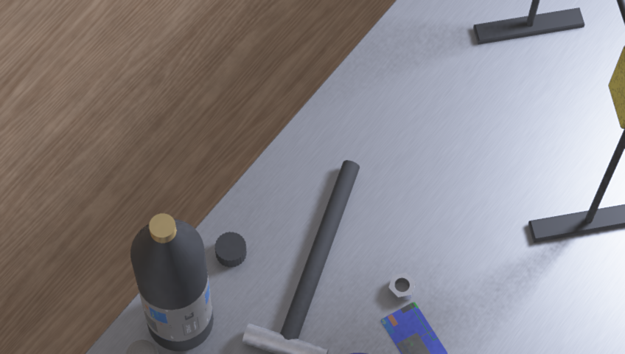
Q: Please give distance of the spot at x=322, y=245 from the cap seen at x=231, y=249.
A: About 0.4 feet.
Q: In this picture, how far from the camera is the spot at x=346, y=172?
A: About 6.7 feet.
Q: Looking at this photo, what's the depth of the bottle seen at x=173, y=282?
A: About 5.7 feet.
Q: Determine whether the hammer seen at x=308, y=276 is located at a distance greater than 9 feet from the camera. (yes/no)
A: No.
Q: The spot at x=230, y=161 — depth?
A: About 9.5 feet.
Q: Estimate the distance between the camera and the cap seen at x=231, y=249.
A: About 6.6 feet.
Q: Measure the bottle seen at x=173, y=282 to the hammer seen at x=308, y=276, straight line.
A: About 0.9 feet.
Q: From where the camera is, is the spot at x=188, y=289 the more distant one compared to the spot at x=86, y=144? (yes/no)
A: No.
